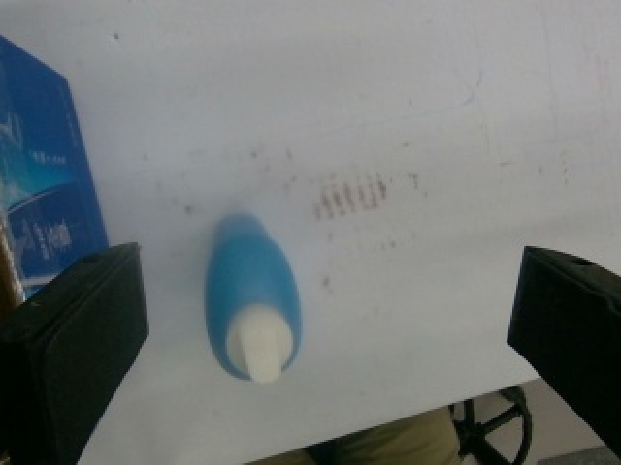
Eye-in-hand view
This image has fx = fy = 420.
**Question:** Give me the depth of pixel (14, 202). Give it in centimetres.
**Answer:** About 20.8 cm

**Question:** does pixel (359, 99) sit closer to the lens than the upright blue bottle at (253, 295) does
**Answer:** No

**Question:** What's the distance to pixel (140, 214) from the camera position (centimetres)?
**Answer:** About 36.3 cm

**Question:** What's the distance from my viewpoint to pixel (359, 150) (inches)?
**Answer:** About 15.7 in

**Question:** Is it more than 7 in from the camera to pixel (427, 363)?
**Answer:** Yes

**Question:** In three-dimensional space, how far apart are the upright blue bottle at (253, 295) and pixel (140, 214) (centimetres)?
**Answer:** About 18.9 cm

